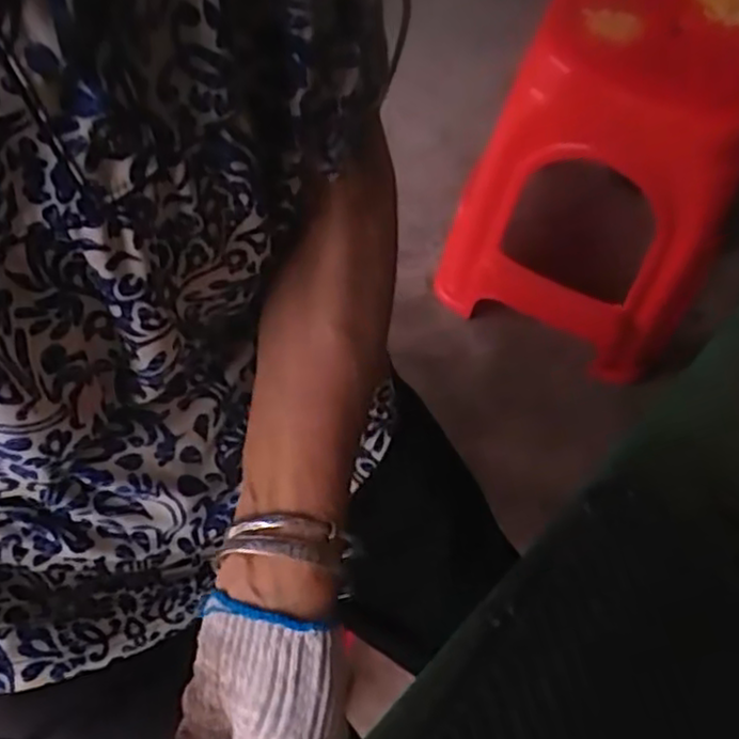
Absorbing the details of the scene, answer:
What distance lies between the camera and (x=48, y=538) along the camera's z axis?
1.318 feet

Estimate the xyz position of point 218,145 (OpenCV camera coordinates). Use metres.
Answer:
(-0.055, -0.082, 0.287)

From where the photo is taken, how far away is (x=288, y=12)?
278 mm

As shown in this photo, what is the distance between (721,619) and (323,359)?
285 millimetres

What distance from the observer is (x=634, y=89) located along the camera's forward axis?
88.1 cm

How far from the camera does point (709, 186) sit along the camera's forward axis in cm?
85.5

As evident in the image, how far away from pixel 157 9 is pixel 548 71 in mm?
755

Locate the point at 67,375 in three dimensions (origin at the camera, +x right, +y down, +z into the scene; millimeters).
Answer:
(-127, 3, 325)

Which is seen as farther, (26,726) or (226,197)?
(26,726)

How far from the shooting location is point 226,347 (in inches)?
16.60

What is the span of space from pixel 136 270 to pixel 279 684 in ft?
0.54

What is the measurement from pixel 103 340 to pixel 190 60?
5.24 inches

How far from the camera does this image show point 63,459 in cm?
33.5

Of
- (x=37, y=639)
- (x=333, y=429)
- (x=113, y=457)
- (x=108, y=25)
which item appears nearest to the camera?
(x=108, y=25)

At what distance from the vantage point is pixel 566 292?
1.10 meters

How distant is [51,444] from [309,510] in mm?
110

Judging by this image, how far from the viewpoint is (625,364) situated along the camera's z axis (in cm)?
111.6

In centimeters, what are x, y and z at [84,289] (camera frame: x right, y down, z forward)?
(-11.1, -3.0, 30.4)

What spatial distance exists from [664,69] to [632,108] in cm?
7.1

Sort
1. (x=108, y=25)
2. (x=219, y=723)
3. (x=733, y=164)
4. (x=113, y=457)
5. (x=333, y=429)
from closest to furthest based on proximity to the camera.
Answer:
1. (x=108, y=25)
2. (x=219, y=723)
3. (x=333, y=429)
4. (x=113, y=457)
5. (x=733, y=164)

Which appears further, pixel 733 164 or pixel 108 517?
pixel 733 164

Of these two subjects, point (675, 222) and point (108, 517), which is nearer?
point (108, 517)

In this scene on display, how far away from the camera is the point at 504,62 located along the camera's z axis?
5.663 ft
